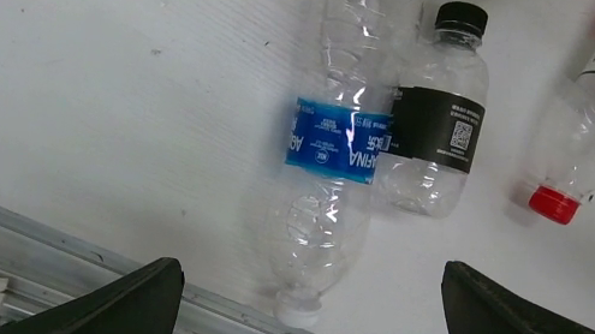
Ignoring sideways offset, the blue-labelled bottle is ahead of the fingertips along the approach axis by 12.5 cm.
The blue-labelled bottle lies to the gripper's right.
